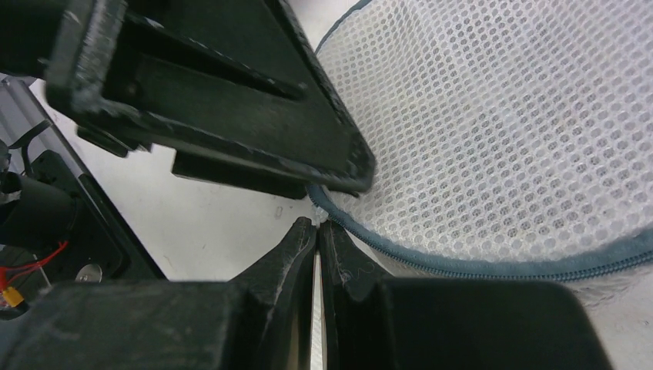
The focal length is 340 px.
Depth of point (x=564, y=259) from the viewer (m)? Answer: 0.097 m
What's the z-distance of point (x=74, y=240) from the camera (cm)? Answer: 32.7 cm
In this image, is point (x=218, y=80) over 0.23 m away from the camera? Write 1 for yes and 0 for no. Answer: 0
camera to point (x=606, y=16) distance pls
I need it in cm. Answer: 11.5 cm
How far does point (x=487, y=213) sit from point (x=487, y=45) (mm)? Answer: 77 mm
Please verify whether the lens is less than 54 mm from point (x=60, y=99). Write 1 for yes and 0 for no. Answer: 0
